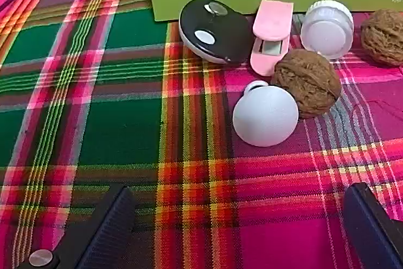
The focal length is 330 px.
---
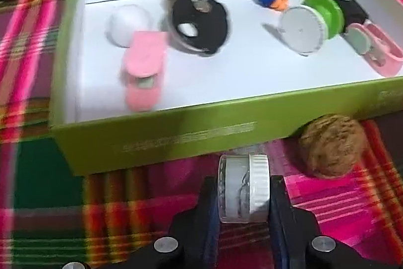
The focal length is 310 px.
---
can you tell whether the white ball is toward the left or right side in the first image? right
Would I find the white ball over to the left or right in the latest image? left
